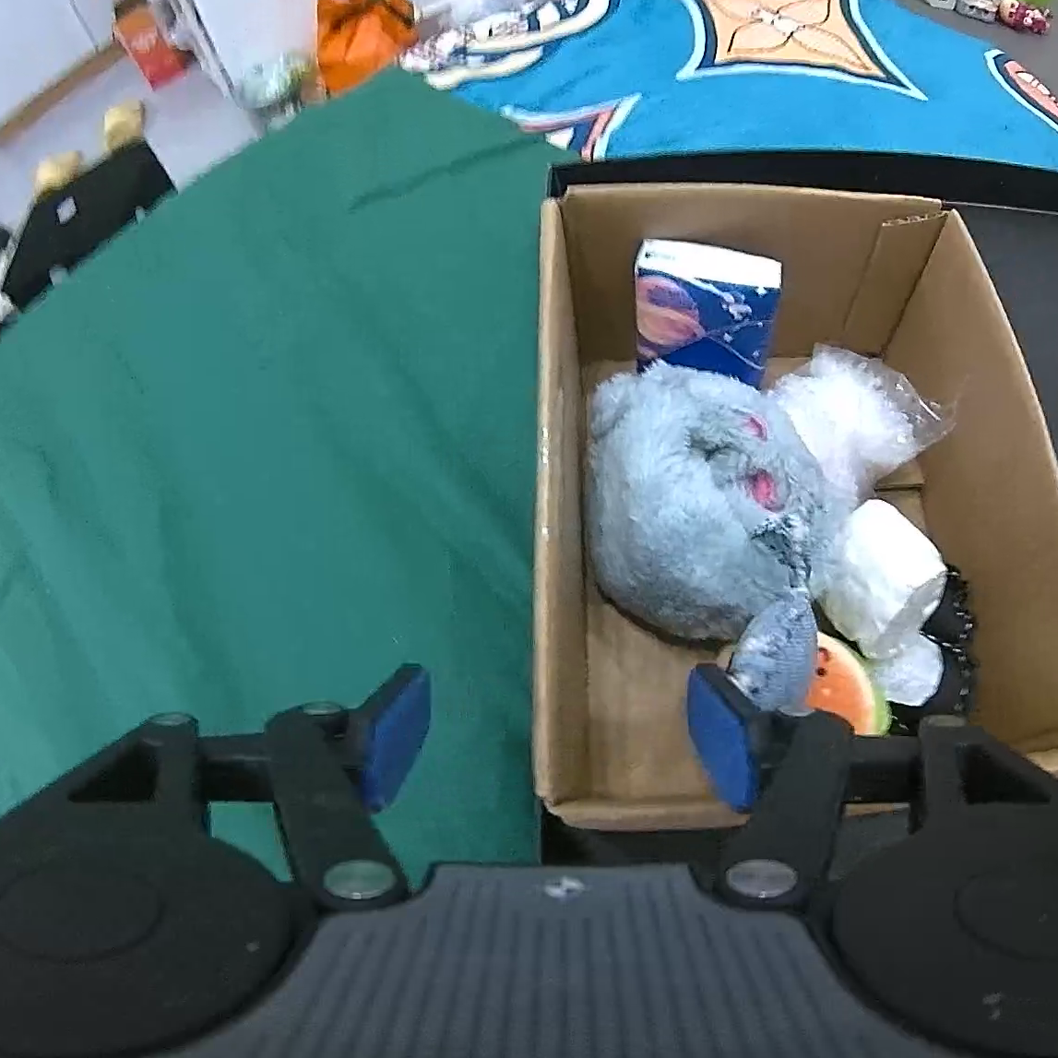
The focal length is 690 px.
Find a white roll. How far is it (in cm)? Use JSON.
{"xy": [888, 569], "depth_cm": 19.3}
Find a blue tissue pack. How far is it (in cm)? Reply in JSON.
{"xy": [708, 315], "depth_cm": 23.2}
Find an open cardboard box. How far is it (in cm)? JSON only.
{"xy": [1022, 472], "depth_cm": 18.0}
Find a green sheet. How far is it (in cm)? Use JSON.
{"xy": [201, 454], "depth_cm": 32.8}
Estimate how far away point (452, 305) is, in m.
0.34
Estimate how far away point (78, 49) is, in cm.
148.9
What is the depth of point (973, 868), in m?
0.05
